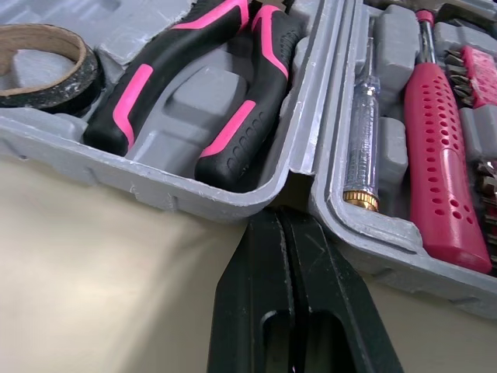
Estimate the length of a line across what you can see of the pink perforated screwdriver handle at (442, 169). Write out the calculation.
Physical span: about 1.9 cm
Opposite edges: (410, 177), (464, 165)
Apparent span = sqrt((464 - 410)^2 + (177 - 165)^2) = 55 px
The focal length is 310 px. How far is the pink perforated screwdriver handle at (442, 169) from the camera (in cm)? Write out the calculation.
Distance = focal length * physical span / apparent span = 310 * 1.9 / 55 = 10.7 cm
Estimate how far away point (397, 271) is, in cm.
8.1
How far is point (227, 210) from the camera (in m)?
0.079
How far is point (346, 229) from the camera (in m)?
0.077
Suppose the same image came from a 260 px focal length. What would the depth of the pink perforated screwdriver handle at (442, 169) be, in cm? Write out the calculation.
Distance = focal length * physical span / apparent span = 260 * 1.9 / 55 = 9.0 cm
